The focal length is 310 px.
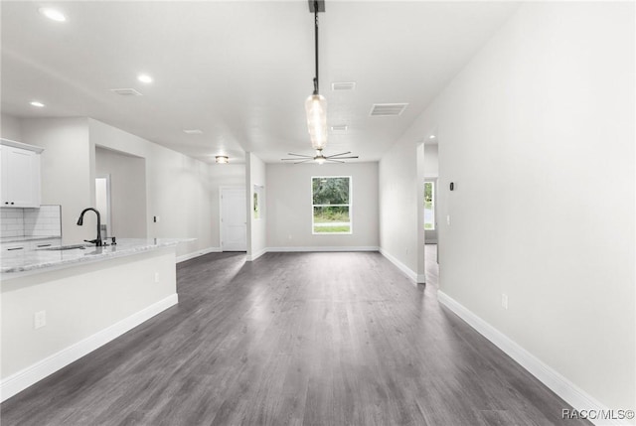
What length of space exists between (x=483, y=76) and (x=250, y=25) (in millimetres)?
2160

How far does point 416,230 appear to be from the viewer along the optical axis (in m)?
5.34

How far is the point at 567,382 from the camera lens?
6.32 ft

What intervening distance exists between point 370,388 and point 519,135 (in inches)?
85.6

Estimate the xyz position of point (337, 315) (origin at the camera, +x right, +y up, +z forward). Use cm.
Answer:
(23, -120, 363)

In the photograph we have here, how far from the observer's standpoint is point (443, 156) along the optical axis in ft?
13.1

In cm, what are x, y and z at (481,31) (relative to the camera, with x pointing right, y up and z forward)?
(139, 155, 263)

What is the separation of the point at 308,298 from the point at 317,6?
3455 mm

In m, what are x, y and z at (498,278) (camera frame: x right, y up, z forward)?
(1.58, -0.57, 2.71)

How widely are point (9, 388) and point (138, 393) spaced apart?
2.76ft

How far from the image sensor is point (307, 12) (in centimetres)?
238

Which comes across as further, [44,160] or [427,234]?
[427,234]

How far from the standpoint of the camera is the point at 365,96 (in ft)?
13.4

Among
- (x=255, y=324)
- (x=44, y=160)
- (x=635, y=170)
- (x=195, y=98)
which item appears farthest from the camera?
(x=44, y=160)

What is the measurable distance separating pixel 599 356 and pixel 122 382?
9.92 feet

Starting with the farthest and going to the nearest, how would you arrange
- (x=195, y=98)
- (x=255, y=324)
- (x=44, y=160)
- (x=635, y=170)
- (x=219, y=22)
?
(x=44, y=160), (x=195, y=98), (x=255, y=324), (x=219, y=22), (x=635, y=170)

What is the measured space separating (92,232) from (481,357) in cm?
583

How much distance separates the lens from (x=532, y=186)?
7.37ft

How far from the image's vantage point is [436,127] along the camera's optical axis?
14.1 feet

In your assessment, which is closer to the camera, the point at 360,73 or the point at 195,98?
the point at 360,73

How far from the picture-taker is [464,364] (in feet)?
7.96

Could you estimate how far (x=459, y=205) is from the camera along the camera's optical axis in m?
3.52
